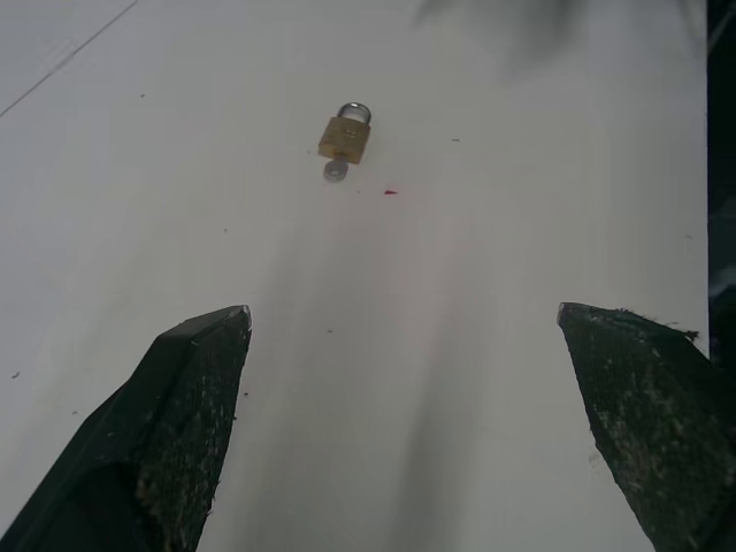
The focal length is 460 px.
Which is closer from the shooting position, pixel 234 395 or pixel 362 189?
pixel 234 395

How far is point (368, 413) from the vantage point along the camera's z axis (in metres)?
0.176

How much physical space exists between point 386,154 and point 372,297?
8.4 cm

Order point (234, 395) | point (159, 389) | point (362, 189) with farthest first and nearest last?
point (362, 189)
point (234, 395)
point (159, 389)

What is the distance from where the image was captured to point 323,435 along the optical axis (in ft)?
0.555

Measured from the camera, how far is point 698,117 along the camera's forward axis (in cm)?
27.3

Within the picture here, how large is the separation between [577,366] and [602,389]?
10 millimetres

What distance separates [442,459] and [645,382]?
0.112 m

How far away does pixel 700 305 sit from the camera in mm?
212

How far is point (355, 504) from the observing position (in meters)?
0.159

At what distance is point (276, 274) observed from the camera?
203 mm

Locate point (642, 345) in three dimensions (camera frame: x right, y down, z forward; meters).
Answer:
(0.045, 0.011, 0.073)

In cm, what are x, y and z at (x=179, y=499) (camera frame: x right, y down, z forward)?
(-2.7, 3.2, 6.6)

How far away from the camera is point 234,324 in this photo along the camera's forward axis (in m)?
0.093

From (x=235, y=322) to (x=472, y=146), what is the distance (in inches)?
7.62

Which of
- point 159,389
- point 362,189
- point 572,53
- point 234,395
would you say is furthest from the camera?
point 572,53

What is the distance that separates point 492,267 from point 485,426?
0.243 ft

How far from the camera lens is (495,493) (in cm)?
16.4

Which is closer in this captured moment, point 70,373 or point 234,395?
point 234,395

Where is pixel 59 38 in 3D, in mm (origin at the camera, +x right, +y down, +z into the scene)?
(-188, -148, 273)

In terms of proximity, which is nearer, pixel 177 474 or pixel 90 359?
pixel 177 474

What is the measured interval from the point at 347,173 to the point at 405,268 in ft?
0.202

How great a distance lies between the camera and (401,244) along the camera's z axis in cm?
21.5
